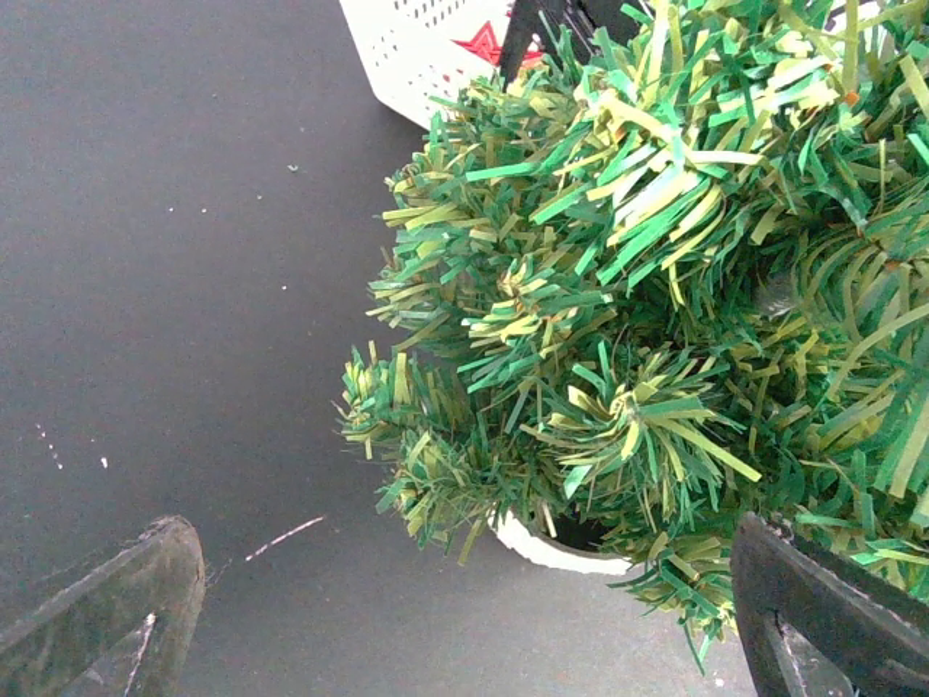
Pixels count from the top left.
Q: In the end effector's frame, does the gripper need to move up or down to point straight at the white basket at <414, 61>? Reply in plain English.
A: Move up.
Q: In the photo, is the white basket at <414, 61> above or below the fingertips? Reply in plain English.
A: The white basket at <414, 61> appears above the fingertips in the photo.
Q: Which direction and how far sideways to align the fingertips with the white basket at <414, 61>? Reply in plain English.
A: Estimate: 3.8 cm left.
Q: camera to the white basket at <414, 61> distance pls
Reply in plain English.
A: It's 35.5 cm away.
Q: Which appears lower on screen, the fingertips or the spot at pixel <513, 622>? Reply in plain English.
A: The spot at pixel <513, 622> is lower in the photo.
